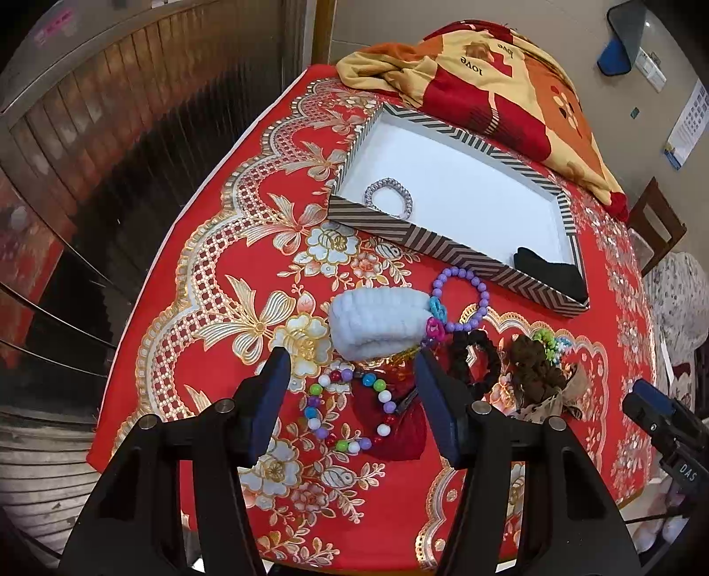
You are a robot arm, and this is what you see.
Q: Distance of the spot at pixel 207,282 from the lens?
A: About 223 mm
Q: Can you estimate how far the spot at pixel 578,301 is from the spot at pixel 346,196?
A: About 294 mm
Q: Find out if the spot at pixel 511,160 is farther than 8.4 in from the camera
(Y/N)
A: Y
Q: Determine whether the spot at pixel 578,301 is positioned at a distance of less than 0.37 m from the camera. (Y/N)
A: Y
